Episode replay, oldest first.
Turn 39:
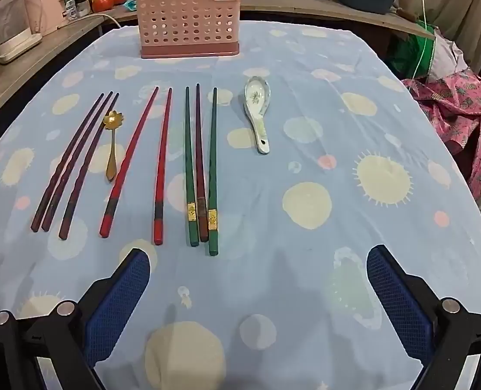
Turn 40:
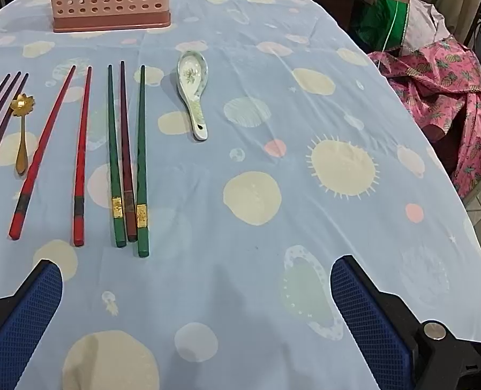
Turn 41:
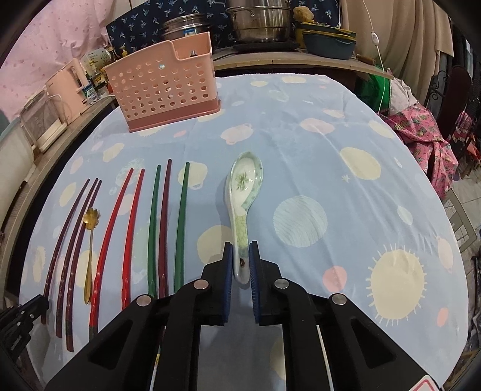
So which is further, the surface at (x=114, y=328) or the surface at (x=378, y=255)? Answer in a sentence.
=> Between the surface at (x=114, y=328) and the surface at (x=378, y=255), the more distant from the lens is the surface at (x=378, y=255).
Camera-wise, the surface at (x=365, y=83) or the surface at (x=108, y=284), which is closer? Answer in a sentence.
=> In the comparison between the surface at (x=365, y=83) and the surface at (x=108, y=284), the closer to the camera is the surface at (x=108, y=284).
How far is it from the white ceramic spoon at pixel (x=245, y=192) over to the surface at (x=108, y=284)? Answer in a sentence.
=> The vector from the white ceramic spoon at pixel (x=245, y=192) to the surface at (x=108, y=284) has a length of 156 millimetres.
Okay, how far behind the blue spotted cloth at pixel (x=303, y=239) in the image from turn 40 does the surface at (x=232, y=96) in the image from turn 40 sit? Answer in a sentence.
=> The extra depth of the surface at (x=232, y=96) in the image from turn 40 over the blue spotted cloth at pixel (x=303, y=239) in the image from turn 40 is 96 millimetres.
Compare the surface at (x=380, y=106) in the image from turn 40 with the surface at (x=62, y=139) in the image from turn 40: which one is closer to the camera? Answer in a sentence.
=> From the camera's viewpoint, the closer of the surface at (x=380, y=106) in the image from turn 40 and the surface at (x=62, y=139) in the image from turn 40 is the surface at (x=62, y=139) in the image from turn 40.
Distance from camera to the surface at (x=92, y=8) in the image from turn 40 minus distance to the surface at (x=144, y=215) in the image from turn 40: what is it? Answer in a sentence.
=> Behind the surface at (x=144, y=215) in the image from turn 40, at a greater camera distance, sits the surface at (x=92, y=8) in the image from turn 40, by 164 millimetres.
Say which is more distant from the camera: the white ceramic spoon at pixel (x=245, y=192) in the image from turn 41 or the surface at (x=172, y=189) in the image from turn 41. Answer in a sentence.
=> Looking at the white ceramic spoon at pixel (x=245, y=192) in the image from turn 41 and the surface at (x=172, y=189) in the image from turn 41, the one further back is the surface at (x=172, y=189) in the image from turn 41.
